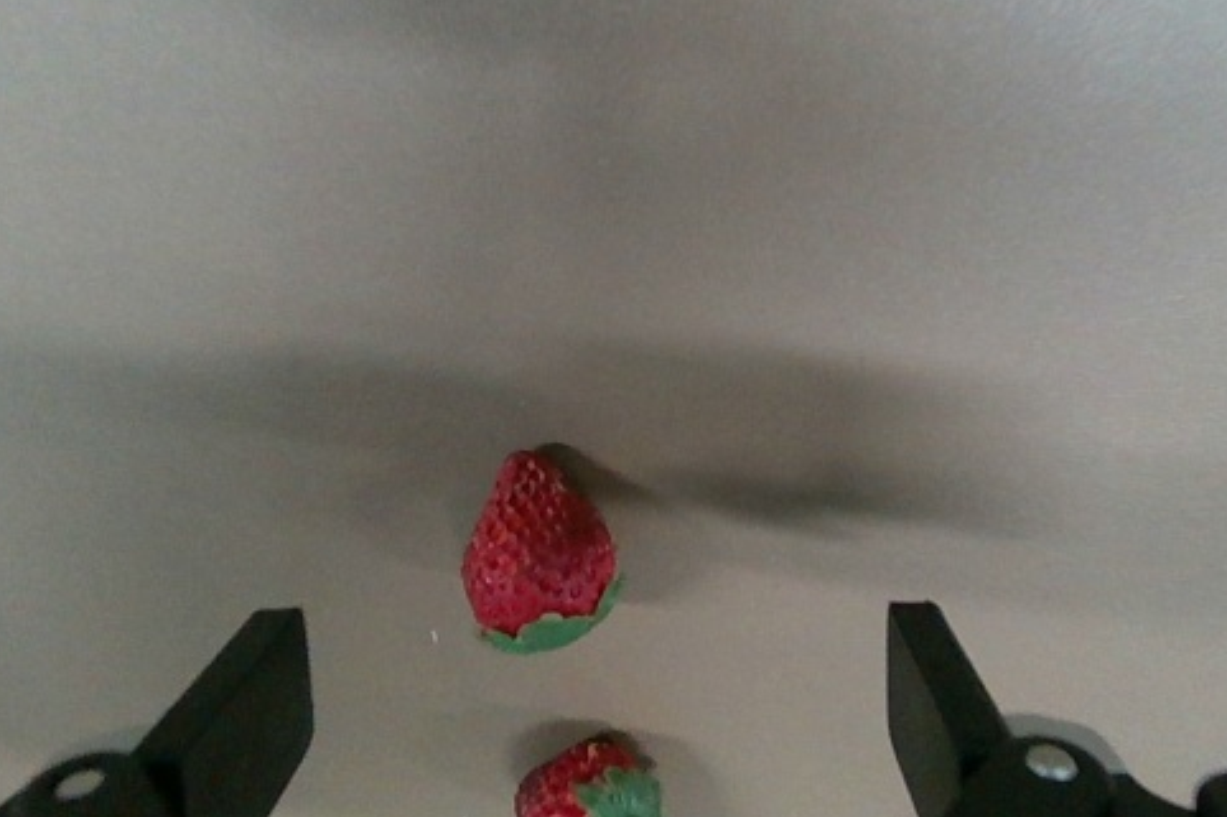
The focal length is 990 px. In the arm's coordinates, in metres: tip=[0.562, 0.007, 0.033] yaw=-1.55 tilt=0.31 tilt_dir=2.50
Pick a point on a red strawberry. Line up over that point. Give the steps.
Red strawberry: at (538, 568)
Where the gripper would land: (649, 491)
Error right in the picture ~ -0.017 m
Error up in the picture ~ -0.005 m
Picture right, in the arm's axes = (cos(yaw), sin(yaw)) = (cos(-1.55), sin(-1.55)) = (0.021, -1.000)
Picture up, in the arm's axes = (-sin(yaw), cos(yaw)) = (1.000, 0.021)
Move = error right * picture right + error up * picture up = -0.017 * (0.021, -1.000) + (-0.005) * (1.000, 0.021) = (-0.005, 0.017) m
Target = tip + move = (0.562, 0.007) + (-0.005, 0.017) = (0.557, 0.024) m
Length of the move = sqrt((-0.005)**2 + 0.017**2) = 0.018 m
Lined up to begin with (within 0.02 m)? 0.018 < 0.02, so yes
